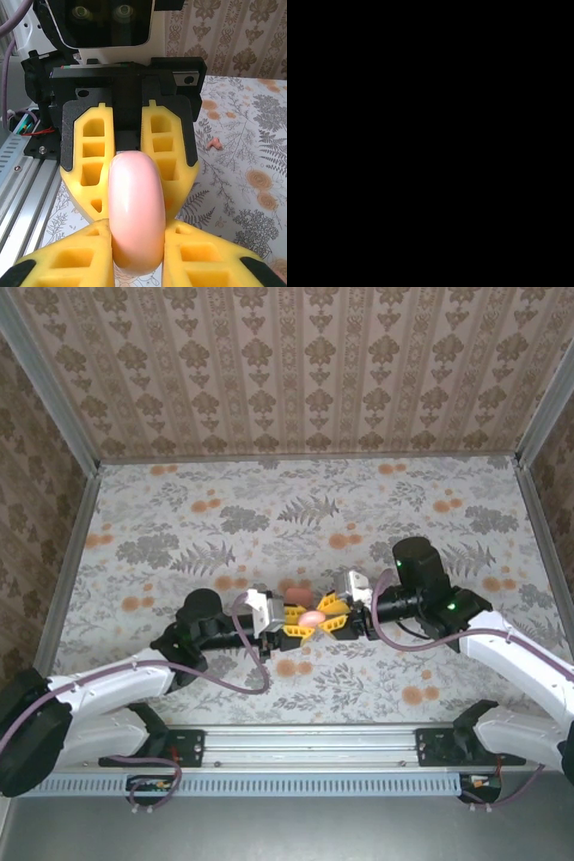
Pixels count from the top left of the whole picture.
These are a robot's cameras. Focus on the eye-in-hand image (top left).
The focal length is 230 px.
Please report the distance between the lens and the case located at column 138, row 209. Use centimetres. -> 7.6 centimetres
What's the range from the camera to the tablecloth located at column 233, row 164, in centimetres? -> 41.4 centimetres
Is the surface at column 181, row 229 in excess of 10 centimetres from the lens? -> no
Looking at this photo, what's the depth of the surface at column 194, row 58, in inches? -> 5.9 inches
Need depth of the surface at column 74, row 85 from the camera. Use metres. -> 0.136 metres
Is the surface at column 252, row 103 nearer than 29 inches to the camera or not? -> yes
